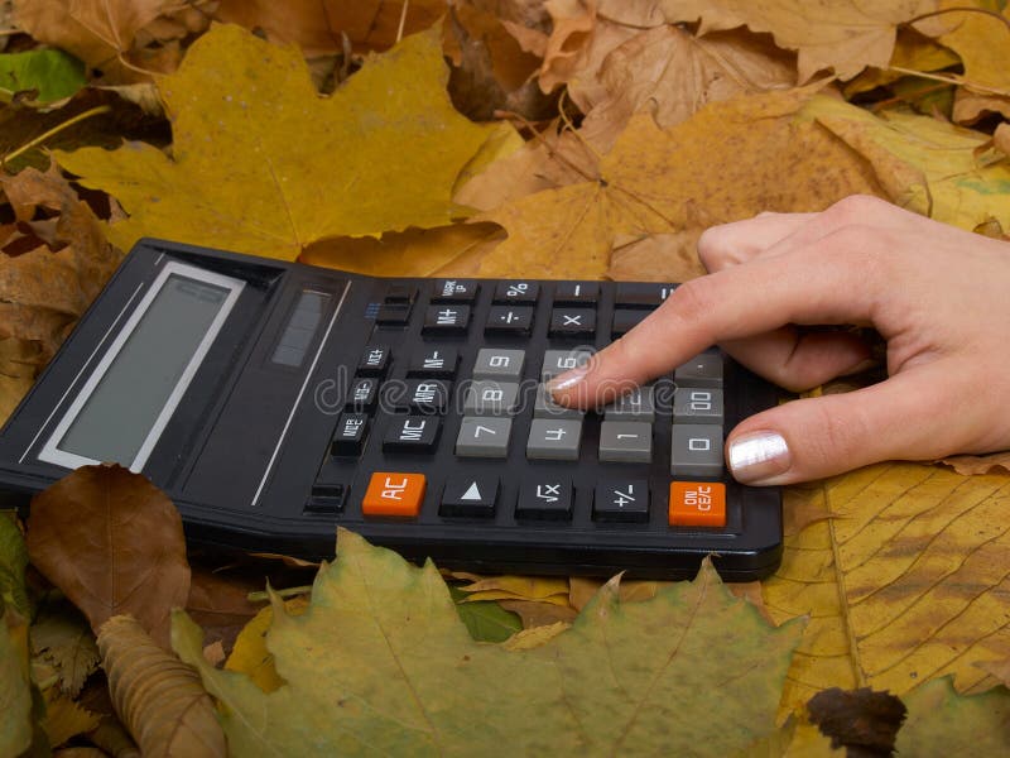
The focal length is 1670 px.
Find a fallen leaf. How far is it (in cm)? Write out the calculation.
Position in the image: (291, 150)
Edges: (71, 169), (491, 128)
Span in pixels = √((491 − 71)² + (169 − 128)²) = 422 px
True span ≈ 13.3 cm
Depth = focal length × true span / span in pixels = 1670 × 13.3 / 422 = 52.6 cm
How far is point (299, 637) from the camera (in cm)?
36.4
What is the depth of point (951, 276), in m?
0.433
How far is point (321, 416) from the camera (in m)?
0.448
